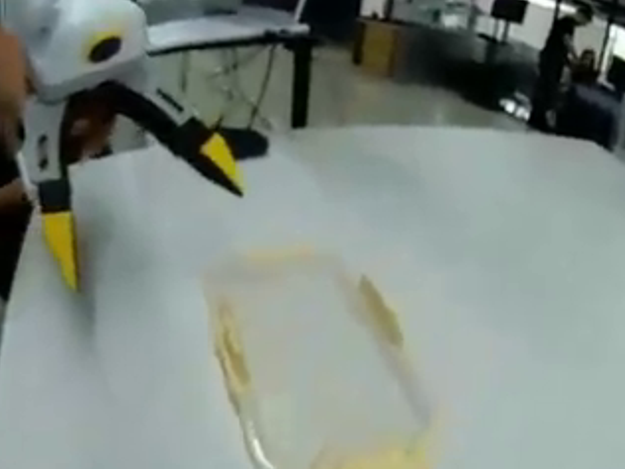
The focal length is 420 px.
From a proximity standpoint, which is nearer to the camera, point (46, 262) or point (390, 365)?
point (390, 365)

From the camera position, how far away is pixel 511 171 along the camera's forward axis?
0.59 metres

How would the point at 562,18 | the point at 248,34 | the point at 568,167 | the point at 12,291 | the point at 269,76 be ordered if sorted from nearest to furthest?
the point at 12,291 < the point at 248,34 < the point at 568,167 < the point at 269,76 < the point at 562,18

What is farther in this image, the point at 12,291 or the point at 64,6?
the point at 12,291

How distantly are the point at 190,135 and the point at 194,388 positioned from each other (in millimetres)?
170

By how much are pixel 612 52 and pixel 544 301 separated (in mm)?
5465

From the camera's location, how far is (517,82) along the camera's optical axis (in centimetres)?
445.3

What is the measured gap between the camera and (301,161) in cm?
51.8

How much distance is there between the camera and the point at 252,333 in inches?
10.56

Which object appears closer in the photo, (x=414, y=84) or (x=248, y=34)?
(x=248, y=34)

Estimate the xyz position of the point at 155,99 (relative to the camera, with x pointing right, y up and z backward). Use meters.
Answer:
(-0.110, 0.100, -0.274)

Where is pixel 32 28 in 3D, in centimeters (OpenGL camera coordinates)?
(-17.1, 13.9, -19.7)

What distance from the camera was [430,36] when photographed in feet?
14.81

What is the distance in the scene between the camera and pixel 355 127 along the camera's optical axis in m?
0.66

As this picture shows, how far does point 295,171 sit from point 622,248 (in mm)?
429

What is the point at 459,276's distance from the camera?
0.34m

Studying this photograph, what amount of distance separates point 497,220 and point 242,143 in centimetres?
31.7

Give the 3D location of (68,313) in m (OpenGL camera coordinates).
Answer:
(-0.182, -0.052, -0.270)

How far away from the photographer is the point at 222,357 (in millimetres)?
249

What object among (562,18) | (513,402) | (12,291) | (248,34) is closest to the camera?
(513,402)

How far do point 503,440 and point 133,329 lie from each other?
0.823 ft

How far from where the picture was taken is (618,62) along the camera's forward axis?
3.35 metres

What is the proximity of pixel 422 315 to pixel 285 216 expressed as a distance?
16.6cm
